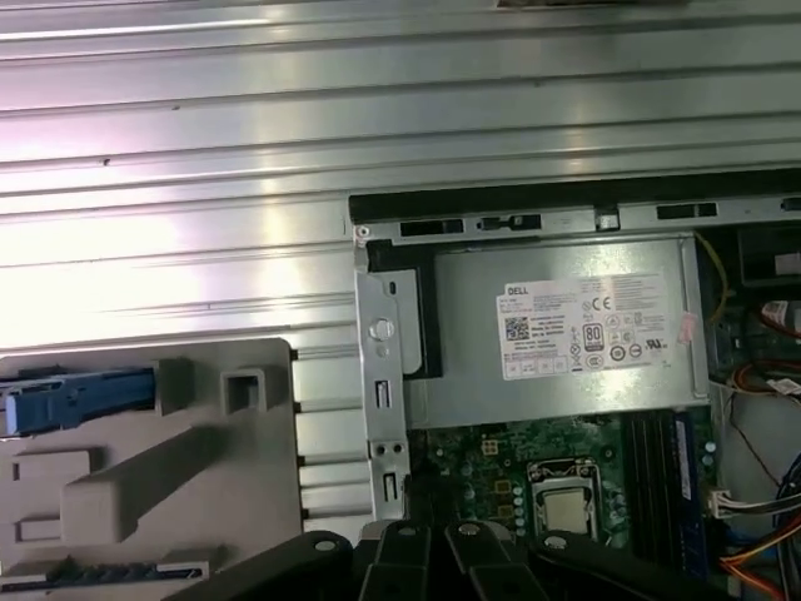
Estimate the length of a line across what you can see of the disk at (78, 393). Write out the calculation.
Actual size: about 2.5 cm
Edge pixels: (76, 374), (83, 422)
Size in pixels = sqrt((83 - 76)^2 + (422 - 374)^2) = 49 px
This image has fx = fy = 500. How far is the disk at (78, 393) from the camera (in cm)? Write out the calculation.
Depth = focal length * actual size / size in pixels = 500 * 2.5 / 49 = 25.5 cm
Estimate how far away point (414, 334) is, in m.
0.21
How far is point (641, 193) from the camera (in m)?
0.21
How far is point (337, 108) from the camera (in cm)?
38.2
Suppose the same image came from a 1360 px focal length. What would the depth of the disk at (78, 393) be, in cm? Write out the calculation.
Depth = focal length * actual size / size in pixels = 1360 * 2.5 / 49 = 69.4 cm
